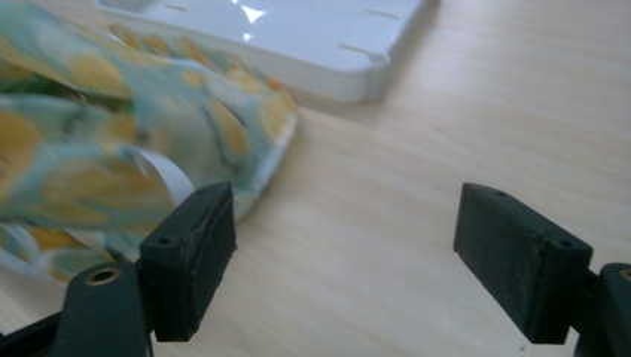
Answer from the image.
[request] In terms of distance to the camera, which is greater: point (200, 213) or point (66, 214)?
[reply] point (66, 214)
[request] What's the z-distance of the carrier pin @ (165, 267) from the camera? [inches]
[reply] I can't find the carrier pin in this picture.
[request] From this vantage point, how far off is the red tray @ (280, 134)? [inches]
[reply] I don't see the red tray anywhere in the frame.
[request] Give me the range from the camera to point (579, 253). [inches]
[reply] roughly 2.5 inches
